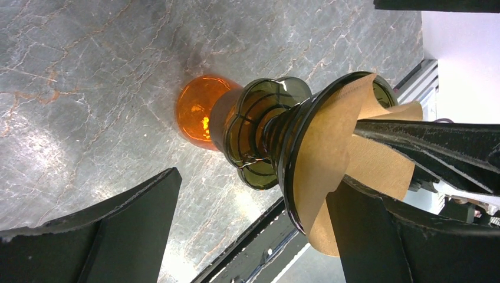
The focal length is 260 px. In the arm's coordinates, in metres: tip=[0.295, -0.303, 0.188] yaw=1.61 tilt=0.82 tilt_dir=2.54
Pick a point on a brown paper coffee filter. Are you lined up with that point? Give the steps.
Brown paper coffee filter: at (337, 153)
Going straight down, the gripper lands at: (251, 173)
Offset right in the picture ≈ 0.014 m
Offset up in the picture ≈ 0.022 m
Picture right, in the arm's axes = (cos(yaw), sin(yaw)) = (cos(1.61), sin(1.61)) = (-0.039, 0.999)
Picture up, in the arm's axes = (-sin(yaw), cos(yaw)) = (-0.999, -0.039)
Move = offset right × picture right + offset up × picture up = 0.014 × (-0.039, 0.999) + 0.022 × (-0.999, -0.039) = (-0.023, 0.013) m
New position = tip + move = (0.295, -0.303) + (-0.023, 0.013) = (0.272, -0.290) m
Length of the move = √((-0.023)² + 0.013²) = 0.026 m
Lined up (within 0.02 m)? 0.026 ≥ 0.02, so no
